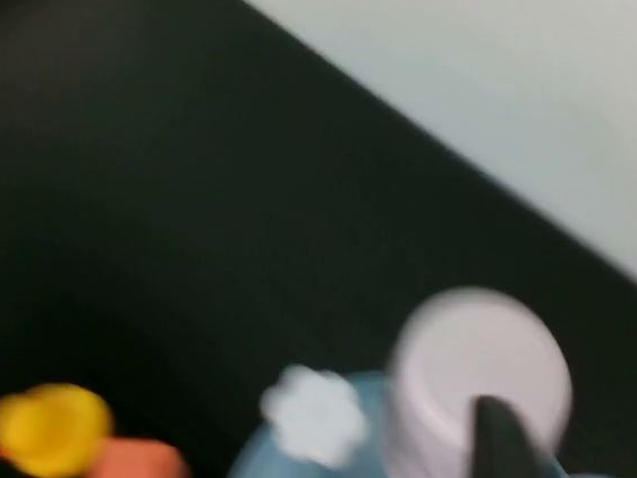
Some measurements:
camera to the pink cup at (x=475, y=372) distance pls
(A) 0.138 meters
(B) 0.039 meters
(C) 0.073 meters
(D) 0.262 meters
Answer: (D)
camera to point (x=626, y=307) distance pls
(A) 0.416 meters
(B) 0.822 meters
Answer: (A)
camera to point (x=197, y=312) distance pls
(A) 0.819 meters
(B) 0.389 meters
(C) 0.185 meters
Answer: (B)
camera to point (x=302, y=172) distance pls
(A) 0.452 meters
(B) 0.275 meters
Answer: (A)
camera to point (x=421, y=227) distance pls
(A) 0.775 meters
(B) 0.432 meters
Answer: (B)
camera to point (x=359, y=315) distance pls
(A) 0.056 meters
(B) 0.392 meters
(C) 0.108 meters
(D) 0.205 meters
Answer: (B)
